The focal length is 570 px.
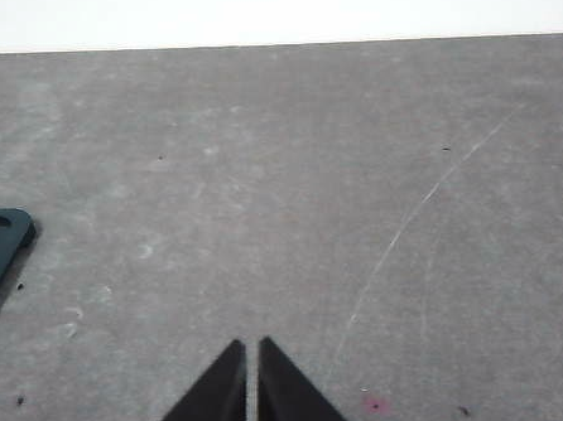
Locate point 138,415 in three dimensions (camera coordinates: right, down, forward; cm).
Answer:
(-6.2, 8.9, 24.4)

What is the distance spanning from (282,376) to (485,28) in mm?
677

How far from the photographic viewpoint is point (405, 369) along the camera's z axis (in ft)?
0.874

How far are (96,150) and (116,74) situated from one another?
0.603 ft

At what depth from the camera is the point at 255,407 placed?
0.815 feet

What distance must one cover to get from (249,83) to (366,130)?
0.157 m

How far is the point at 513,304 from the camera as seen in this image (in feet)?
0.996

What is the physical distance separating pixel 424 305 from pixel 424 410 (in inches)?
2.67

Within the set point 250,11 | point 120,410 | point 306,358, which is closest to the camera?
point 120,410

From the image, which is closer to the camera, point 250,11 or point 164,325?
point 164,325

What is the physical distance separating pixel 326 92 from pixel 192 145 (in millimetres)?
161

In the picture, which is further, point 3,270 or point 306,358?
point 3,270

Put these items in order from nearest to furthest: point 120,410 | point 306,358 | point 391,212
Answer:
1. point 120,410
2. point 306,358
3. point 391,212

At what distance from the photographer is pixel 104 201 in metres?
0.394

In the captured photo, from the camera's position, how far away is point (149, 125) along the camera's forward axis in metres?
0.502

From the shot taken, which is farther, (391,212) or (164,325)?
(391,212)

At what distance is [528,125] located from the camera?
490mm

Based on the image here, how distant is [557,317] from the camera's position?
296mm

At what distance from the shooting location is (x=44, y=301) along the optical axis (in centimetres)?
30.6

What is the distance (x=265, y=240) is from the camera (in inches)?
13.94

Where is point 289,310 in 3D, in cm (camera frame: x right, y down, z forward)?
(0.4, 5.3, 30.0)

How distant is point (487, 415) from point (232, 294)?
137mm

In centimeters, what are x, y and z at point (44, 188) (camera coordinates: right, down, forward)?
(-17.4, -1.6, 41.0)
